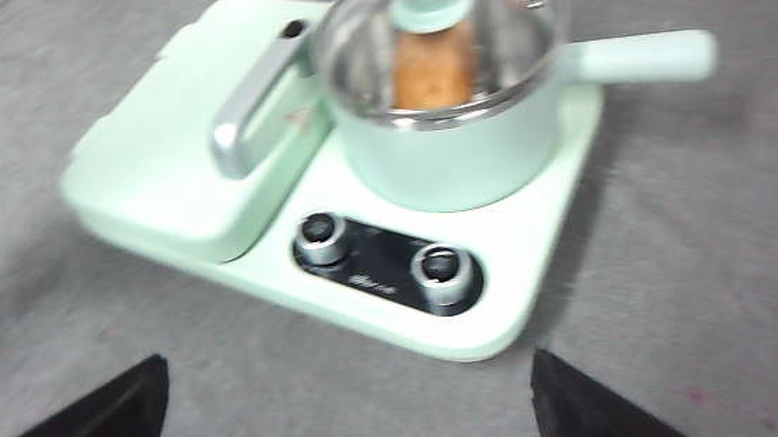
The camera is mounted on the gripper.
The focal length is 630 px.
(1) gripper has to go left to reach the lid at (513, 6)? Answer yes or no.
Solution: no
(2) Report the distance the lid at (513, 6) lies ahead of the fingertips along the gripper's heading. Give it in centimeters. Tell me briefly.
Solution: The approach-axis offset between the TCP and the lid at (513, 6) is 32.1 cm.
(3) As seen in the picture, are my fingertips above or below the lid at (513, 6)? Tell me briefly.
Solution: In the picture, the fingertips are below the lid at (513, 6).
